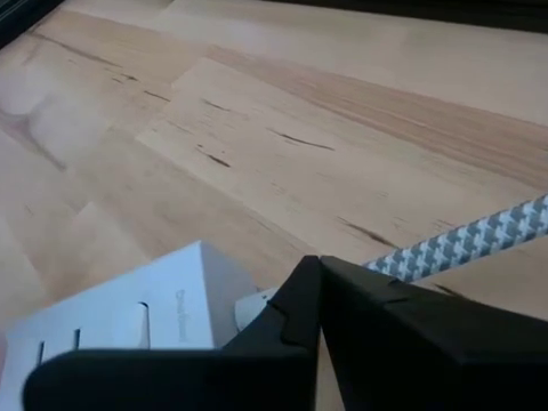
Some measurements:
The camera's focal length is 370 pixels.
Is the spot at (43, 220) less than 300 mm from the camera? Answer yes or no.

yes

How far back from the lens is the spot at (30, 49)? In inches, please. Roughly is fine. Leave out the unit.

15

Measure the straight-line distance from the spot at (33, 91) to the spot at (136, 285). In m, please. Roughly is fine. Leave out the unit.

0.30

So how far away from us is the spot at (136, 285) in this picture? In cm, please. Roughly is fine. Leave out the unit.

11

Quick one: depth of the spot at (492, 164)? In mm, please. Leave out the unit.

137

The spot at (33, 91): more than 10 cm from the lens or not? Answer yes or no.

yes

